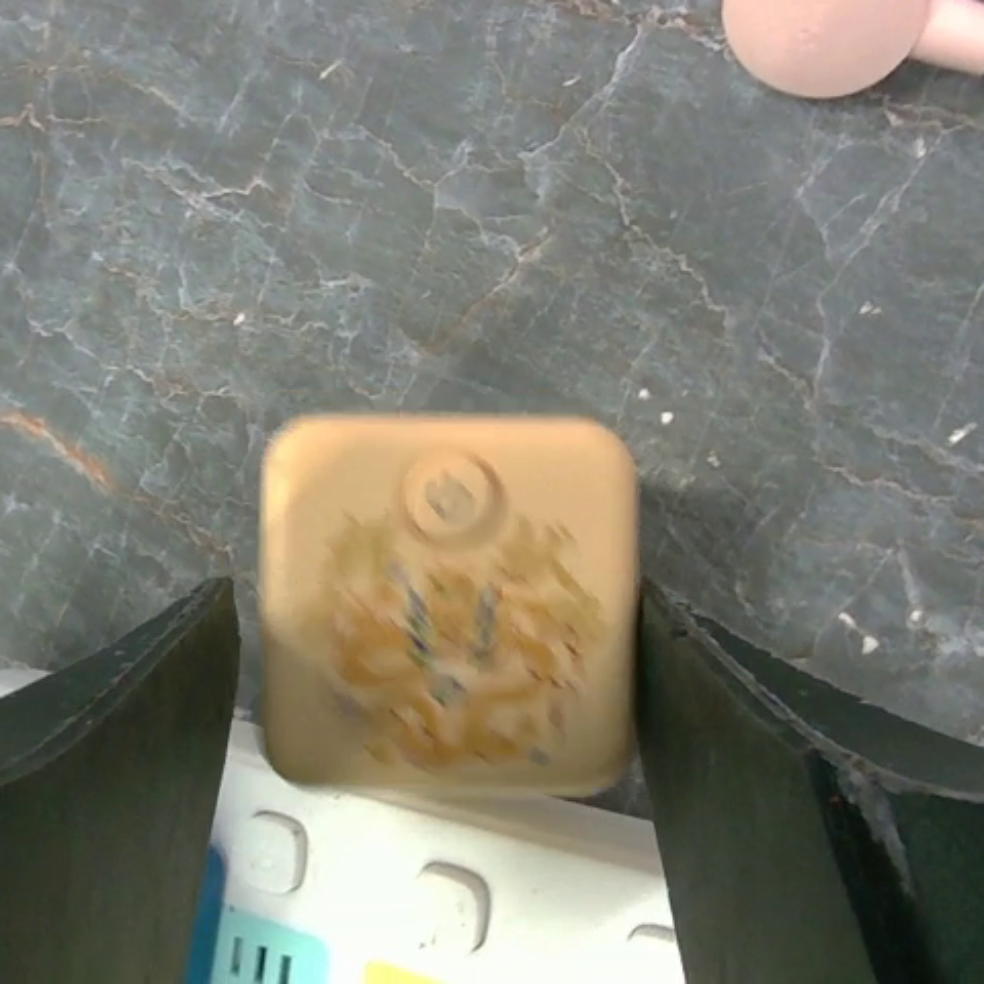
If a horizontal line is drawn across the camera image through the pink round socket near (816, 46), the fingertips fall below it.
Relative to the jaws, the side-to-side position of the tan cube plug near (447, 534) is 0.3 cm to the right.
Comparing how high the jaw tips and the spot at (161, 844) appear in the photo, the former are higher.
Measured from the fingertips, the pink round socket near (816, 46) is 12.9 cm away.
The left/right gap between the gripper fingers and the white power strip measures 1.3 cm to the right.
